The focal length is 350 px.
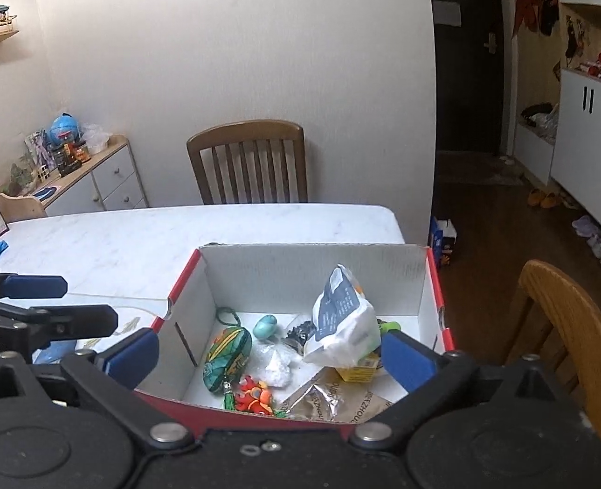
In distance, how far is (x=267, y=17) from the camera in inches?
36.50

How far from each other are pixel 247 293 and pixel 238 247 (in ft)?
0.217

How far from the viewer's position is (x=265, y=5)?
90.5 centimetres

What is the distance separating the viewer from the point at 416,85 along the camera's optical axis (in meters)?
1.036

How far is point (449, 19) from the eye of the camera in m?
2.158

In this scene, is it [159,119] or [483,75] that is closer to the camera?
[159,119]

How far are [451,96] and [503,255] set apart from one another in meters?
1.566

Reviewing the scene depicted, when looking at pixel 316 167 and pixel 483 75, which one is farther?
pixel 483 75

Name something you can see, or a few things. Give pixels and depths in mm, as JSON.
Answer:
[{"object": "white marble table", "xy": [103, 240], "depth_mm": 635}, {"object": "red box", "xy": [436, 306], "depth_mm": 304}, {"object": "doorway", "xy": [462, 72], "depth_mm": 2346}]

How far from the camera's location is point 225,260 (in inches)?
16.14

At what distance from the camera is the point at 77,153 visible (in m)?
1.085

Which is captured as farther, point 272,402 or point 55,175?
point 55,175

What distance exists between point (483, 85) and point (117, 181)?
275.8 centimetres

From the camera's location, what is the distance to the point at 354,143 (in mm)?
1160

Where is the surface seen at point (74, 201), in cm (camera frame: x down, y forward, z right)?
(-15.4, 99.5, -77.0)

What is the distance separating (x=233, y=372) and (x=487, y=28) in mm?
3097

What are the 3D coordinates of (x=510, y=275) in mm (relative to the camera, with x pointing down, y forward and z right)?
(138, 1407, 991)

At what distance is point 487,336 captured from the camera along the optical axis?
1.126 m
